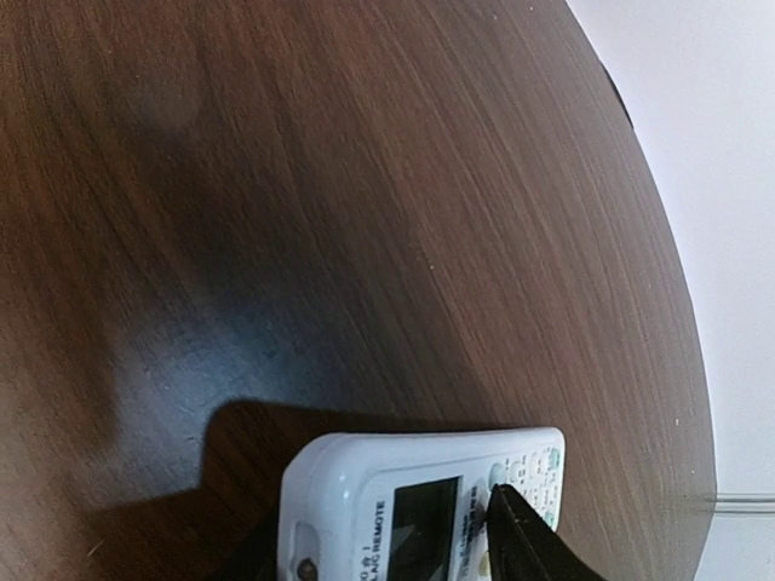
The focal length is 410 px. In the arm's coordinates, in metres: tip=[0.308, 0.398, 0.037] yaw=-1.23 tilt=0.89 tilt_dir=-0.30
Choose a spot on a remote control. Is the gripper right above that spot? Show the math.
Remote control: at (365, 476)
Spot straight below the gripper: (400, 507)
Error right in the image ≈ -0.021 m
Error up in the image ≈ 0.015 m
Image right, in the arm's axes = (cos(yaw), sin(yaw)) = (cos(-1.23), sin(-1.23)) = (0.334, -0.942)
Image up, in the arm's axes = (-sin(yaw), cos(yaw)) = (0.942, 0.334)
Move = error right * image right + error up * image up = -0.021 * (0.334, -0.942) + 0.015 * (0.942, 0.334) = (0.007, 0.025) m
Goal = tip + move = (0.308, 0.398) + (0.007, 0.025) = (0.315, 0.423) m
Length of the move = sqrt(0.007^2 + 0.025^2) = 0.026 m
Lined up (within 0.02 m)? 0.026 >= 0.02, so no
